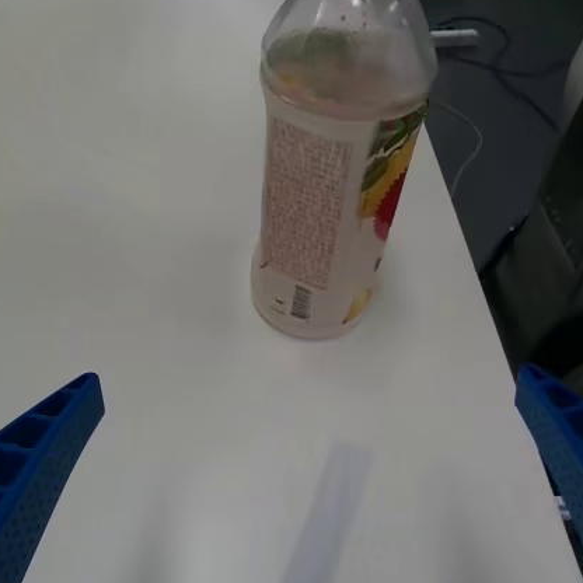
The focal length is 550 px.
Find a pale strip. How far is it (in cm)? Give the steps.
Position in the image: (318, 543)
Endpoints: (299, 538), (341, 554)
Size in pixels = sqrt((341 - 299)^2 + (554 - 538)^2) = 45 px
Actual size: about 1.8 cm
Distance from the camera = focal length * actual size / size in pixels = 550 * 1.8 / 45 = 22.0 cm
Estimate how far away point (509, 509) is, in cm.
24.2
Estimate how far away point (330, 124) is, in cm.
19.4
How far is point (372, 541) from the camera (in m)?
0.228
